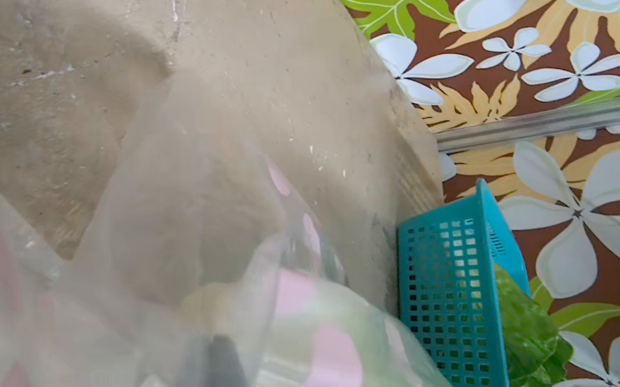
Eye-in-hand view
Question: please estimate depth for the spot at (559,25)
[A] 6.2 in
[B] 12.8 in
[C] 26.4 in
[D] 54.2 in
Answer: [C]

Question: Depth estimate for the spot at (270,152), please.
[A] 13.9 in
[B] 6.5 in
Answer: [A]

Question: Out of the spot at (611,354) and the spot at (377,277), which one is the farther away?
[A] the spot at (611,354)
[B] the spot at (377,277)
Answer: [A]

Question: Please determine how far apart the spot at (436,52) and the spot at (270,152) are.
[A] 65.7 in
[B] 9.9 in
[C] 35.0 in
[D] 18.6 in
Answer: [D]

